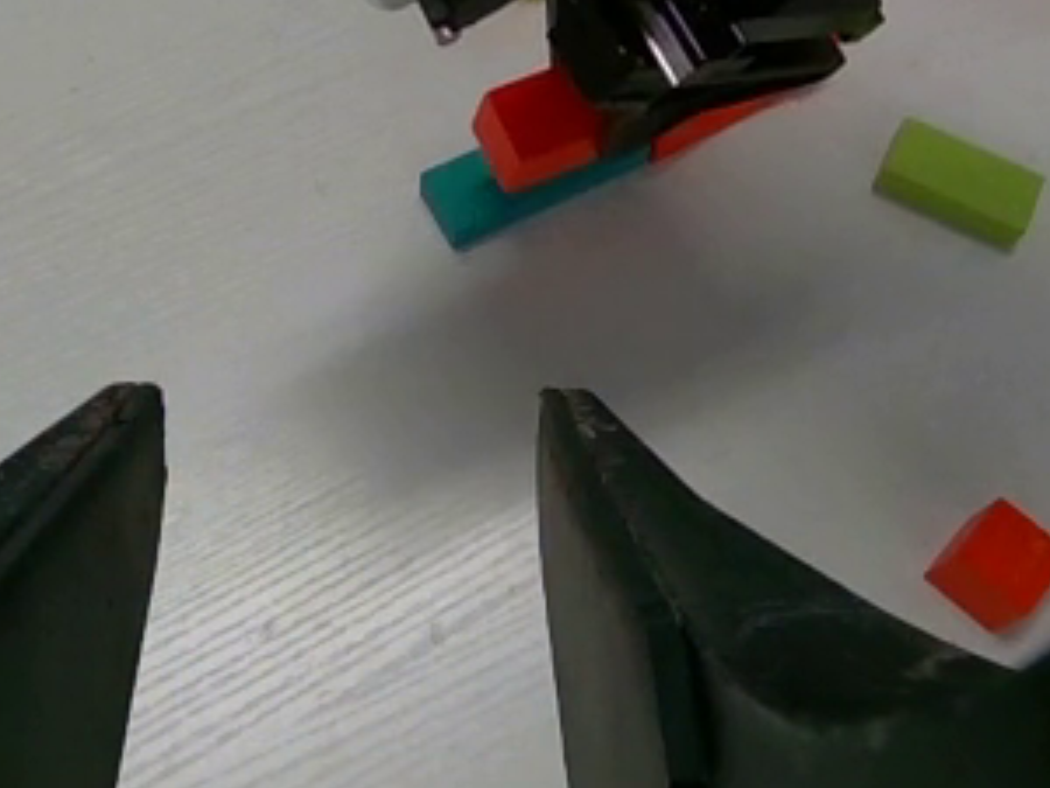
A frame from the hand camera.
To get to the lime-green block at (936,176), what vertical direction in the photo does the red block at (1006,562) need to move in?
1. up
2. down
1

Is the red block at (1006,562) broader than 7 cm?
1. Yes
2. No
2

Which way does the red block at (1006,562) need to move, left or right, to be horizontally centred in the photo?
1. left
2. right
1

